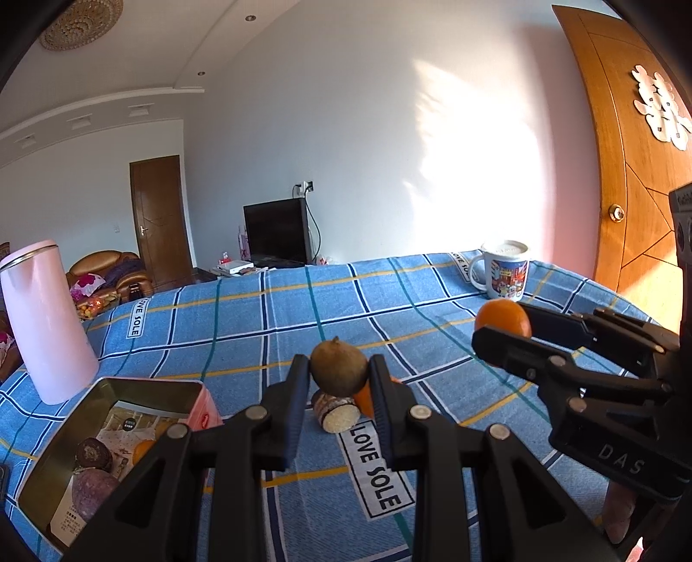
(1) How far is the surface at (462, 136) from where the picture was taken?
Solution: Depth: 92.7 cm.
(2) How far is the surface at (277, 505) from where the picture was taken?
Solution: Depth: 13.3 cm.
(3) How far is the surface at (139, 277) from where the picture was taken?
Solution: Depth: 247.9 cm.
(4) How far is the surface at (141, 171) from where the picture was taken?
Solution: Depth: 289.1 cm.
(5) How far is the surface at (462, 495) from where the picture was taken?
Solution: Depth: 4.4 cm.
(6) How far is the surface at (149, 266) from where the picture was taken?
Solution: Depth: 336.8 cm.
